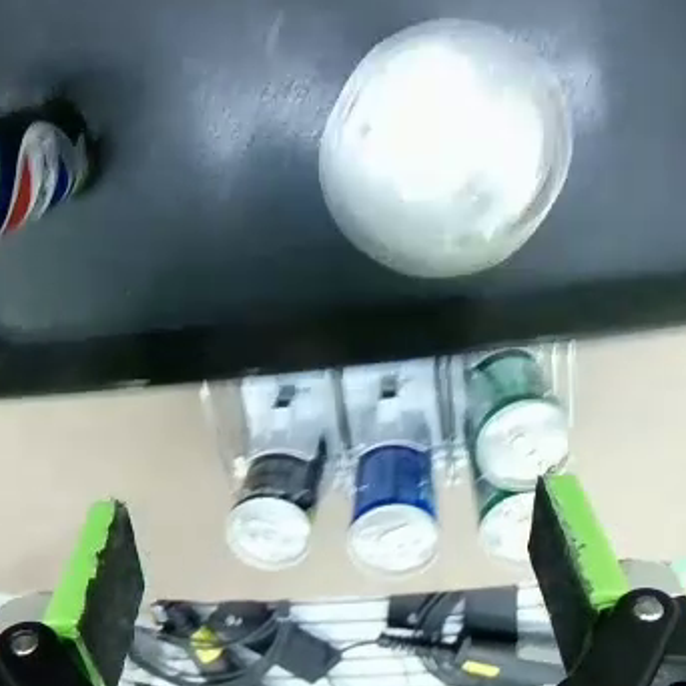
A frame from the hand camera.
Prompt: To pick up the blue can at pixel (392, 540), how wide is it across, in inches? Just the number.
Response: 1.8

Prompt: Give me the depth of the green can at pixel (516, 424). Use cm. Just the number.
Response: 35.3

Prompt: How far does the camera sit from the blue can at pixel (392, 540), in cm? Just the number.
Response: 38.5

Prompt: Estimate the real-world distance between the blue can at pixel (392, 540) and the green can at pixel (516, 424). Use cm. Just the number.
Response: 9.6

